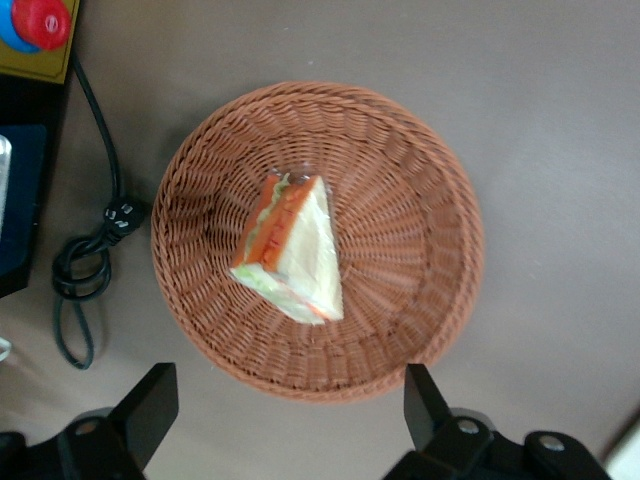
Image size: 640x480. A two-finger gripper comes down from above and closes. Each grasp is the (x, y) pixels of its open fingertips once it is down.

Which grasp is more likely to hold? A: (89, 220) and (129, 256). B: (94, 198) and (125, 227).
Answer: A

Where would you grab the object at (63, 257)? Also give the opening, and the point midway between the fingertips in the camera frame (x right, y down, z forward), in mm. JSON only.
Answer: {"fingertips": [[81, 223], [122, 262]], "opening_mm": 58, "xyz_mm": [-238, -2, 416]}

